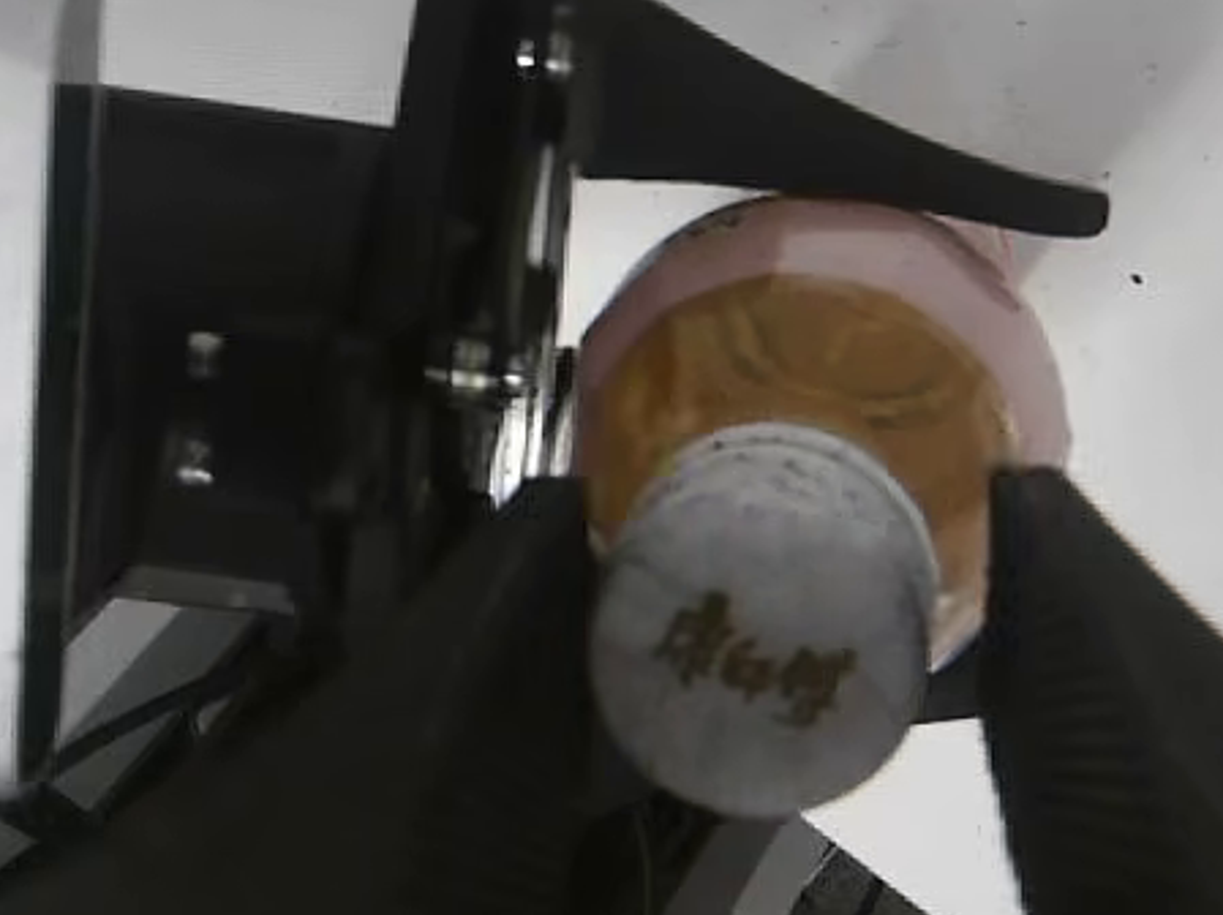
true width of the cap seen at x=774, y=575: 3 centimetres
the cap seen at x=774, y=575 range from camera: 11 centimetres
